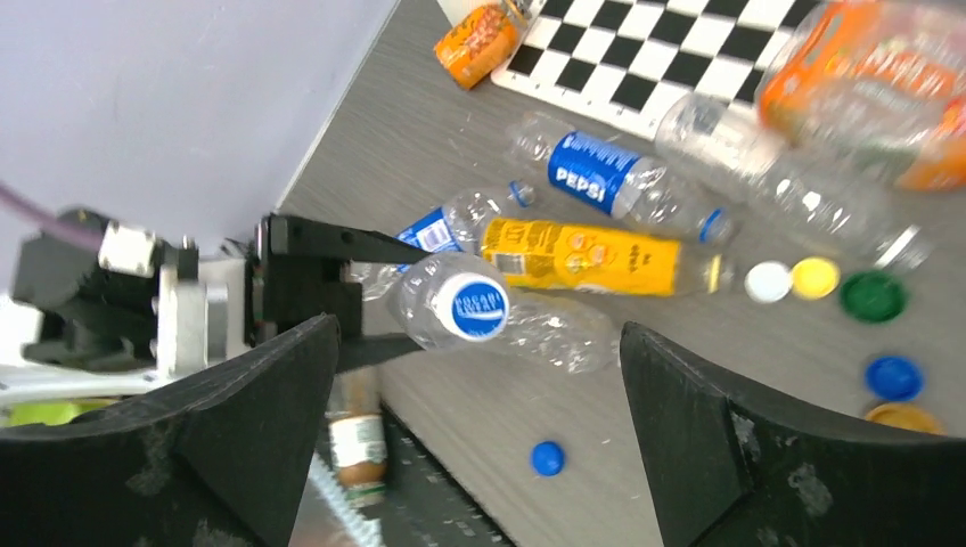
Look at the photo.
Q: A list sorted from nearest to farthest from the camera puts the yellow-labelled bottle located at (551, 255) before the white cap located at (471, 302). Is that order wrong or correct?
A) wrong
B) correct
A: A) wrong
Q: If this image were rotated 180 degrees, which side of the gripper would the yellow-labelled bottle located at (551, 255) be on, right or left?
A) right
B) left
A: B) left
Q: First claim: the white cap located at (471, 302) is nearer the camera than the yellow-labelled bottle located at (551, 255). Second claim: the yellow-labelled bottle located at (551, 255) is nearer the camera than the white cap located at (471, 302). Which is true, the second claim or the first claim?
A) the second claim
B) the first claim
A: B) the first claim
